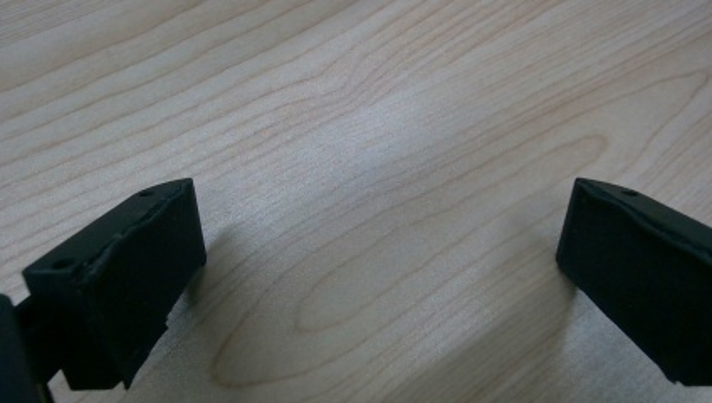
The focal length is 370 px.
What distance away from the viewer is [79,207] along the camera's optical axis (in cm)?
10.3

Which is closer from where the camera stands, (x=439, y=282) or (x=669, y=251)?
(x=669, y=251)

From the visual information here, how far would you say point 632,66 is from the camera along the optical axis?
0.122m

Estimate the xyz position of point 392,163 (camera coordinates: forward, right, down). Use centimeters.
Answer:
(10.8, 1.1, -1.1)

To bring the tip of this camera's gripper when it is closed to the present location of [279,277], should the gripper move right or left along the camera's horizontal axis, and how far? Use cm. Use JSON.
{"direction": "left", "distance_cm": 3.0}

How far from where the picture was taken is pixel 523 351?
9.1 centimetres

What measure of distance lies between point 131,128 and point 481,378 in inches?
4.79

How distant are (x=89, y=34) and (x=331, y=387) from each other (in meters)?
0.137

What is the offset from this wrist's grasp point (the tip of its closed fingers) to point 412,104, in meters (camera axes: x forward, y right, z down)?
(0.004, 0.008, -0.033)

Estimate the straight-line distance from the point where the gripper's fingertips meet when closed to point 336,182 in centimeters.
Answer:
1.8

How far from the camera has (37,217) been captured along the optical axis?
0.334 feet

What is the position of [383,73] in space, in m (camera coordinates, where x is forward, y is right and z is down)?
(0.120, 0.009, -0.042)

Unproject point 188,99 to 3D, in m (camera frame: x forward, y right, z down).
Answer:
(0.115, -0.053, -0.032)

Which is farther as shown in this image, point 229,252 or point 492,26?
point 492,26

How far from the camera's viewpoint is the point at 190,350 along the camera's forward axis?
0.299ft

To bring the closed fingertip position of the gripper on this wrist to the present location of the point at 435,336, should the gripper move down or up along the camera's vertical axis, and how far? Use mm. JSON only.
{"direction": "down", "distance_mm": 32}

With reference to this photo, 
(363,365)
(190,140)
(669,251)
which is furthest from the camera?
(190,140)

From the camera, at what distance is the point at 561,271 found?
98 millimetres

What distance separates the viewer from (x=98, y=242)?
0.190ft

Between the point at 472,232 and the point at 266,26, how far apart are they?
97mm

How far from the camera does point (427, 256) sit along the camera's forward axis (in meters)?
0.099

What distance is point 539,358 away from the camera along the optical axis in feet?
0.297

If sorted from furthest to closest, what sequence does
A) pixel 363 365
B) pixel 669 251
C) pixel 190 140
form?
pixel 190 140, pixel 363 365, pixel 669 251

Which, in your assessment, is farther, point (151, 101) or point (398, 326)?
point (151, 101)

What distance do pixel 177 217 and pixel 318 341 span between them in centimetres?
4.5

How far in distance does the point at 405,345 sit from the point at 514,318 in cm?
2.9

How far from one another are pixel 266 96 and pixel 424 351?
0.088 meters
